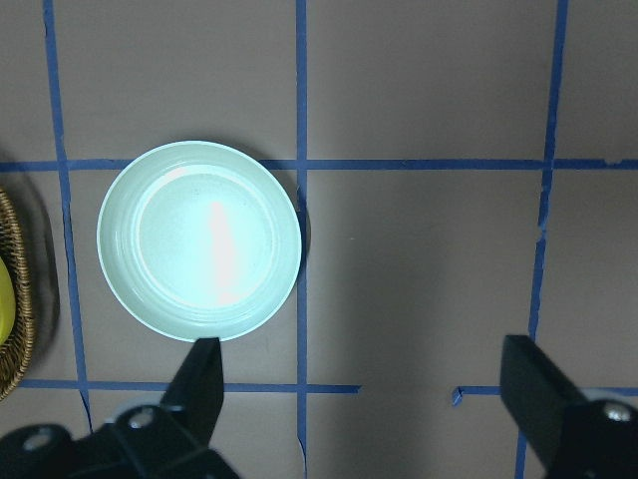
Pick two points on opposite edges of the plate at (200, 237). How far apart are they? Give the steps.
True span ≈ 19.8 cm
Opposite edges: (97, 240), (300, 240)
Span in the image = 300 - 97 = 203 px
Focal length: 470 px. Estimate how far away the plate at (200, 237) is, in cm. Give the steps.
Distance = focal length * true span / span in the image = 470 * 19.8 / 203 = 45.8 cm
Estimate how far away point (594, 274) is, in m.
0.471
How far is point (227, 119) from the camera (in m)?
0.450
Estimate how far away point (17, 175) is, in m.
0.465
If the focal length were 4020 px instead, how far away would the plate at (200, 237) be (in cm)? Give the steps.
Distance = focal length * true span / span in the image = 4020 * 19.8 / 203 = 392.1 cm
